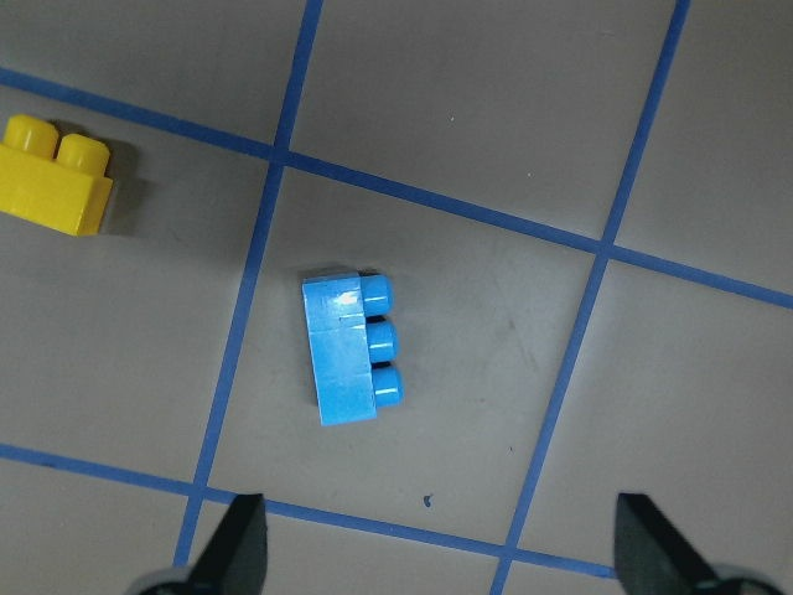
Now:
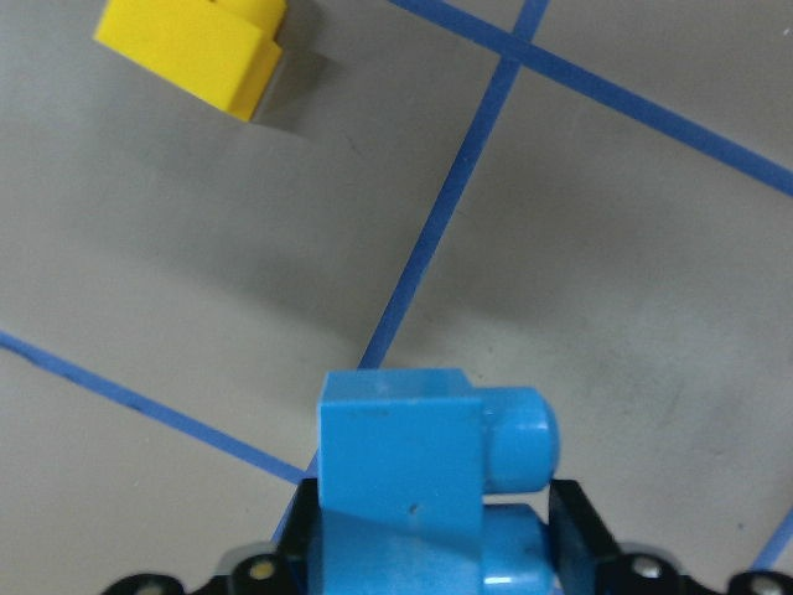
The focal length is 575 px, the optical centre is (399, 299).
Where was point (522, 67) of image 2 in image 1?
[285, 167]
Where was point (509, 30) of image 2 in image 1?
[271, 143]
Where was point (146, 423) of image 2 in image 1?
[59, 473]
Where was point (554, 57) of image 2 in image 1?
[305, 157]
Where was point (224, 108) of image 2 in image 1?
[75, 233]
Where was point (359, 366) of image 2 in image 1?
[216, 394]
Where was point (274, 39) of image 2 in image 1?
[105, 175]
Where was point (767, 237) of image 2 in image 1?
[473, 250]
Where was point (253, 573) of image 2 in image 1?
on the gripper
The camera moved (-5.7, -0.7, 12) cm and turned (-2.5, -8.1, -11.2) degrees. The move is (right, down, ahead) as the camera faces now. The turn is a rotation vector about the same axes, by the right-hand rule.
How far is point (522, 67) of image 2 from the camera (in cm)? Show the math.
Match in image 1: (285, 167)
Lens distortion: small
With the camera's turn undone = (285, 167) rotated by (2.5, 8.1, 11.2) degrees = (396, 131)
Disparity in x = 396 - 522 = -126 px
Pixels from centre = 396 - 399 = -3 px
Depth = (focal length × move right - pixels from centre × move ahead) / disparity = (575 × (-5.7) - (-3) × 12) / (-126) = (-3277.5 - (-36)) / (-126) = -3241.5 / (-126) = 25.7 cm
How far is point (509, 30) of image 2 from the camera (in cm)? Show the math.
Match in image 1: (271, 143)
Lens distortion: small
With the camera's turn undone = (271, 143) rotated by (2.5, 8.1, 11.2) degrees = (387, 105)
Disparity in x = 387 - 509 = -122 px
Pixels from centre = 387 - 399 = -12 px
Depth = (focal length × move right - pixels from centre × move ahead) / disparity = (575 × (-5.7) - (-12) × 12) / (-122) = (-3277.5 - (-144)) / (-122) = -3133.5 / (-122) = 25.7 cm
